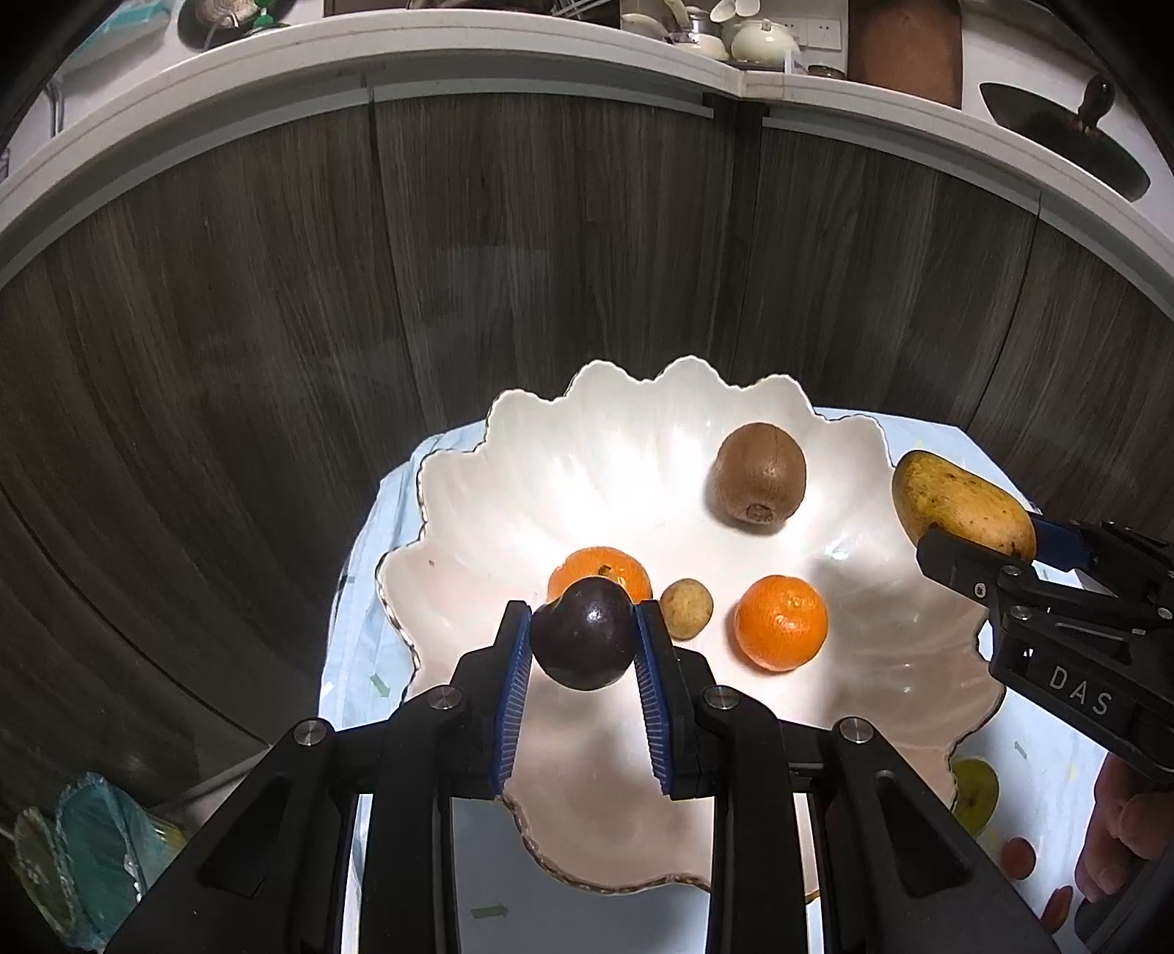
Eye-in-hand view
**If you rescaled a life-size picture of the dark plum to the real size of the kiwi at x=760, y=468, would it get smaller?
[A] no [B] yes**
[A]

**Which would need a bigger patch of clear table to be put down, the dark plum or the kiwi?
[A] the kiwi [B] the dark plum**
[A]

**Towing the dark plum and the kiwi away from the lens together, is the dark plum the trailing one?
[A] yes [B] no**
[A]

